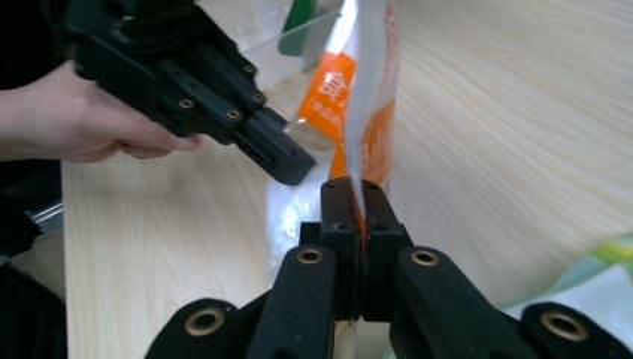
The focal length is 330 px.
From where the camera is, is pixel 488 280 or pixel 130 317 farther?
pixel 130 317

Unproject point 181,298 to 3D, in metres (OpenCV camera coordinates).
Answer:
(-0.092, 0.081, 0.220)

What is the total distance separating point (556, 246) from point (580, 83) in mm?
155

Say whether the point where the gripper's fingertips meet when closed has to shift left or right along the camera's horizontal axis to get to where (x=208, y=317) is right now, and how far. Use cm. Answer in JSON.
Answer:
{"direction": "left", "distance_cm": 2.7}

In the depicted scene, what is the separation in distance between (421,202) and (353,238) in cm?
16.7

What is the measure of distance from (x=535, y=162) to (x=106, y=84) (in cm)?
27.0

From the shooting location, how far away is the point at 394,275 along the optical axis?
0.07 m

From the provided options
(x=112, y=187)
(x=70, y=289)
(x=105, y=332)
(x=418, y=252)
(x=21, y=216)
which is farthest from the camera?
(x=21, y=216)

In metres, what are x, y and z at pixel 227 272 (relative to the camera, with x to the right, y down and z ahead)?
(-0.061, 0.065, 0.225)

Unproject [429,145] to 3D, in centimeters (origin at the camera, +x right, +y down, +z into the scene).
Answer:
(8.9, -2.6, 25.5)

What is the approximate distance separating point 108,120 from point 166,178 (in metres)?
0.12

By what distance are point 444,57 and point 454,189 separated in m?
0.15

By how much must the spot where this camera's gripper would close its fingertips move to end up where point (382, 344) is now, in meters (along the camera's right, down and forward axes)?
(0.029, 0.086, 0.069)

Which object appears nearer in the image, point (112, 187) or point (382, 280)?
point (382, 280)

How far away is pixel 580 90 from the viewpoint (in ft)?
0.85

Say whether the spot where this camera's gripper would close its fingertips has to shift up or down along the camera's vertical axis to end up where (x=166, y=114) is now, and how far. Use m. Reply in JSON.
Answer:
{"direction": "up", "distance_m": 0.039}

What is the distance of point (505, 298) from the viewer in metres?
0.18

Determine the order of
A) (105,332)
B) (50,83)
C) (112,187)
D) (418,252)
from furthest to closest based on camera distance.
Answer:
(112,187)
(105,332)
(50,83)
(418,252)

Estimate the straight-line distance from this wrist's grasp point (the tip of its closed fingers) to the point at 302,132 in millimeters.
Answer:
62

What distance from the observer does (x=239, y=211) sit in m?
0.25

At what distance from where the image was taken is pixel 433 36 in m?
0.34

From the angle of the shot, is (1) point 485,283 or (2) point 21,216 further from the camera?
(2) point 21,216

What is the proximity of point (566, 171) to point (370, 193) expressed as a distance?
0.662 feet

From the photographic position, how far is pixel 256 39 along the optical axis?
0.39 m

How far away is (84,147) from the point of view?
19.2 centimetres

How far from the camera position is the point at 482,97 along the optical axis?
0.897 ft

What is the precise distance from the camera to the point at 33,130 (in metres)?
0.19
